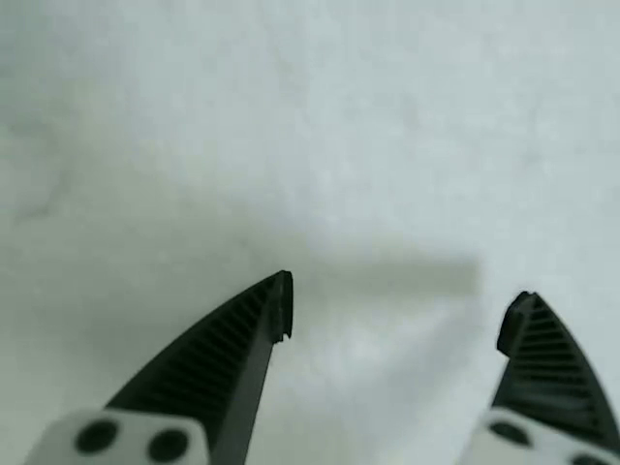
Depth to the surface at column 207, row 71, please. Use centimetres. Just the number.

12.1

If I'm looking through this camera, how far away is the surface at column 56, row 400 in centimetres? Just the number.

14.2

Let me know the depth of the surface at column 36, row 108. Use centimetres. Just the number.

12.3

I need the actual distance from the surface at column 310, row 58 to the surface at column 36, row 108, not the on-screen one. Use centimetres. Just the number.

7.7

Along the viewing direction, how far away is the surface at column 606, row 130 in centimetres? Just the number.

12.5

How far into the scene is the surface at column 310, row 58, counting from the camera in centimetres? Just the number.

12.1

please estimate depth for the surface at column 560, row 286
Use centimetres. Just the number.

13.6

